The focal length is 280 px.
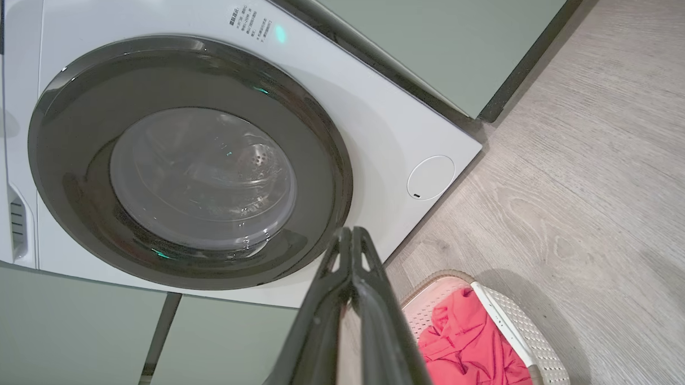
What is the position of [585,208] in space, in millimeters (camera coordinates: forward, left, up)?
(423, -383, -25)

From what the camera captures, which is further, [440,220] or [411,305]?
[440,220]

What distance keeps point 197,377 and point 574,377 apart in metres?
0.998

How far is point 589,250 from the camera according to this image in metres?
0.403

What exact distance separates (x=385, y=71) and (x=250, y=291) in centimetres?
57.8

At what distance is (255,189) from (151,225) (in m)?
0.202

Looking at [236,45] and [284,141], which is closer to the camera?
[236,45]

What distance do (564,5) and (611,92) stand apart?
7.09 inches

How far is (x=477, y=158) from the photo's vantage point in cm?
62.5

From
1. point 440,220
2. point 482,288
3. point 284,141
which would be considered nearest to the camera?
point 482,288

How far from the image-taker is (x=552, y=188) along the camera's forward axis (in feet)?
1.558

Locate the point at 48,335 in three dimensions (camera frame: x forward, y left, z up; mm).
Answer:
(629, 693, -337)

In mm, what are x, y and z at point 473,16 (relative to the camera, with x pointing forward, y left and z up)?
(444, -216, 292)

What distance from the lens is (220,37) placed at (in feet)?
1.217

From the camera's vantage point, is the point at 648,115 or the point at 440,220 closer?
the point at 648,115

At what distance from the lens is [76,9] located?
32.2 cm

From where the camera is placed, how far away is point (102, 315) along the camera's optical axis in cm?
63.2

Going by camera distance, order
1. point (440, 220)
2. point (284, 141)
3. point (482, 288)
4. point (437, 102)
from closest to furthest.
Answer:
point (482, 288) → point (284, 141) → point (437, 102) → point (440, 220)

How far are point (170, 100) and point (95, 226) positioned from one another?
275 mm

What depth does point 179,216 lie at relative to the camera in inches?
21.40

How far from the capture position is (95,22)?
13.11 inches

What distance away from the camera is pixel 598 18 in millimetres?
492

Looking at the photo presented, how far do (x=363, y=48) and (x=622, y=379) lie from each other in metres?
0.580
